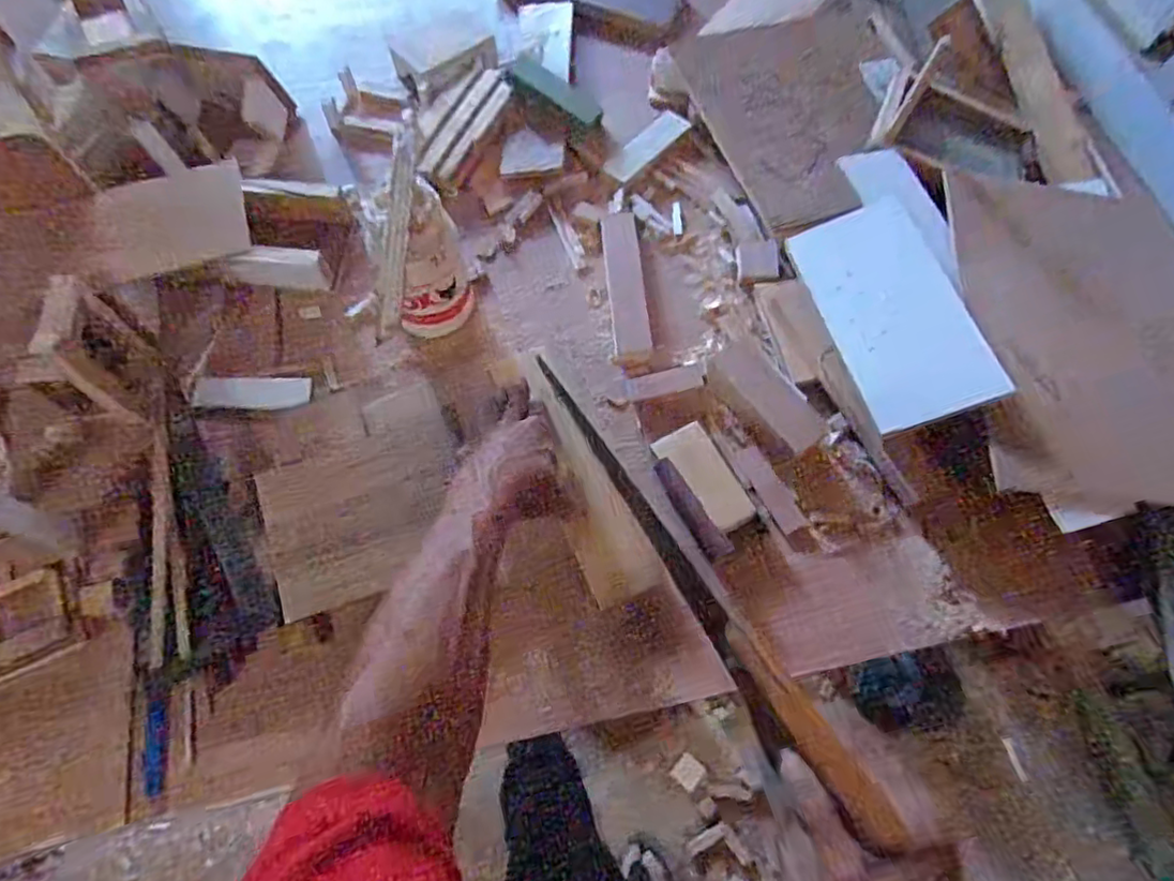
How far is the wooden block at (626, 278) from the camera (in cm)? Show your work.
Endpoints: (615, 213), (636, 360)
Physical size ≈ 15.3 cm
Size in pixels = √((636 - 615)² + (360 - 213)²) = 148 px
Focal length ≈ 640 px
Depth = focal length · physical size / size in pixels = 640 · 15.3 / 148 = 66.2 cm
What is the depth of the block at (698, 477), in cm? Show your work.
Endpoints: (672, 432), (740, 526)
Physical size ≈ 10.2 cm
Size in pixels = √((740 - 672)² + (526 - 432)²) = 116 px
Depth = focal length · physical size / size in pixels = 640 · 10.2 / 116 = 56.3 cm
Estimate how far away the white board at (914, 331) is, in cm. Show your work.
Endpoints: (843, 215), (950, 415)
Physical size ≈ 20.6 cm
Size in pixels = √((950 - 843)² + (415 - 215)²) = 227 px
Depth = focal length · physical size / size in pixels = 640 · 20.6 / 227 = 58.1 cm
